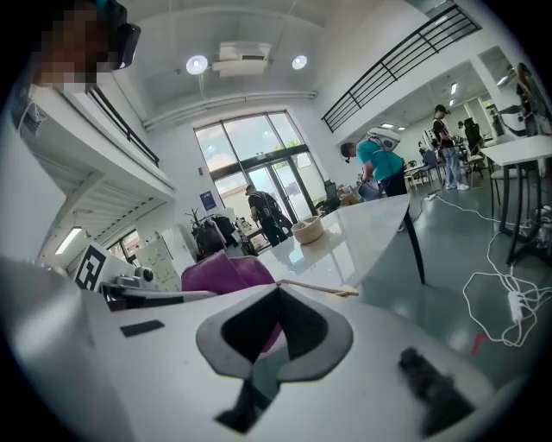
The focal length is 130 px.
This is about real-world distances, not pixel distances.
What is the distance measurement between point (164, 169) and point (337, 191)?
5182 millimetres

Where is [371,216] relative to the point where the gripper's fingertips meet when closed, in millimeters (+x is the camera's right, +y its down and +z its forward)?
(500, -71, 499)

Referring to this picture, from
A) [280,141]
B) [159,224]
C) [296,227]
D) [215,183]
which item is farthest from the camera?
[280,141]

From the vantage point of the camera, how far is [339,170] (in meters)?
4.364

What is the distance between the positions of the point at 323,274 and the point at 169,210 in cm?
369.5

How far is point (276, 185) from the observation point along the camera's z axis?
3953 mm

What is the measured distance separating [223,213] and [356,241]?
308.1 cm

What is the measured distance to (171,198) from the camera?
101.93 inches

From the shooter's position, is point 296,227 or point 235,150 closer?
point 296,227

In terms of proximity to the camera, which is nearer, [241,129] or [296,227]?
[296,227]

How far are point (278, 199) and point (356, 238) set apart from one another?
355.0cm

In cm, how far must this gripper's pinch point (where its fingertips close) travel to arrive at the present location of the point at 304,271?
36.3

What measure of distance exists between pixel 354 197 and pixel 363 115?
2.696 metres

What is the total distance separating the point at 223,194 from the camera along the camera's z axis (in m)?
3.422

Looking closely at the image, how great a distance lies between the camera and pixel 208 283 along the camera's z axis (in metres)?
0.135

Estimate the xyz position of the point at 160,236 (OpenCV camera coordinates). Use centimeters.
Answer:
(-258.3, 36.0, 225.7)

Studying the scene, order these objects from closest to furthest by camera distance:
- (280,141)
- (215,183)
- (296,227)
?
1. (296,227)
2. (215,183)
3. (280,141)

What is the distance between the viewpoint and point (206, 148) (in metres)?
3.310

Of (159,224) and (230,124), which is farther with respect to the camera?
(230,124)

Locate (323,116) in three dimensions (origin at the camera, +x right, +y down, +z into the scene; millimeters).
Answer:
(1815, -4159, 4234)

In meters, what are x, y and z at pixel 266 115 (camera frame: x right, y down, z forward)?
(-0.435, -3.898, 4.062)

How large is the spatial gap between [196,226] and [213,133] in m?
2.993

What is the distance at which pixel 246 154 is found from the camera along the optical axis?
370.4cm

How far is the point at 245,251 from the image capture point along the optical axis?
309.0 centimetres

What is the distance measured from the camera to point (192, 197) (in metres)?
2.894

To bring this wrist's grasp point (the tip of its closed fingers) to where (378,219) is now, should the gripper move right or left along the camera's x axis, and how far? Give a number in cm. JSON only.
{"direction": "right", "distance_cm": 47.7}

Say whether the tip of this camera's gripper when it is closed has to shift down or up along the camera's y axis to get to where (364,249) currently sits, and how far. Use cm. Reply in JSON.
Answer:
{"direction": "down", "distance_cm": 4.6}
